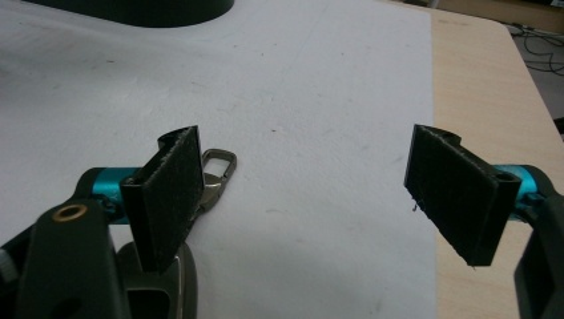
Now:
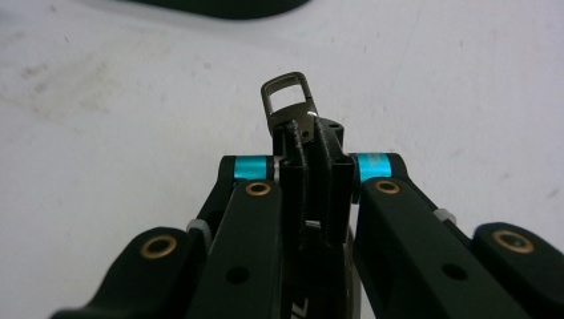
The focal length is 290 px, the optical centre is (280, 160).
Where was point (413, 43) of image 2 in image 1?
[303, 51]
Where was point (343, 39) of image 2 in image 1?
[244, 46]
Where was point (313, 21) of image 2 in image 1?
[219, 32]
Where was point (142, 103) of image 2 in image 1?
[34, 90]
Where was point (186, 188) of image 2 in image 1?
[69, 162]
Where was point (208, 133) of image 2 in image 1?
[101, 116]
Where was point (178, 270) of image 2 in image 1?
on the gripper
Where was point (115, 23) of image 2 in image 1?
[14, 20]
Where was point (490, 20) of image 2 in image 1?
[366, 39]
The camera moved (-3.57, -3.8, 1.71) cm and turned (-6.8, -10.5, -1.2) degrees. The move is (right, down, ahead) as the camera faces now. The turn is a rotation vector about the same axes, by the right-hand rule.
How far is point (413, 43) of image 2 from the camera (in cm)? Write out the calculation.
In image 1: (303, 51)
Lens distortion: small
With the camera's turn undone = (303, 51) rotated by (6.8, 10.5, 1.2) degrees = (364, 6)
Disparity in x = 364 − 413 = -49 px
Pixels from centre = 364 − 280 = 84 px
Depth = (focal length × move right − pixels from centre × move ahead) ÷ disparity = (290 × (-3.57) − 84 × 1.71) ÷ (-49) = (-1035.3 − 143.64) ÷ (-49) = -1178.94 ÷ (-49) = 24.1 cm
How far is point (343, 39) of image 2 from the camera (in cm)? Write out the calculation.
In image 1: (244, 46)
Lens distortion: small
With the camera's turn undone = (244, 46) rotated by (6.8, 10.5, 1.2) degrees = (300, 5)
Disparity in x = 300 − 343 = -43 px
Pixels from centre = 300 − 280 = 20 px
Depth = (focal length × move right − pixels from centre × move ahead) ÷ disparity = (290 × (-3.57) − 20 × 1.71) ÷ (-43) = (-1035.3 − 34.2) ÷ (-43) = -1069.5 ÷ (-43) = 24.9 cm
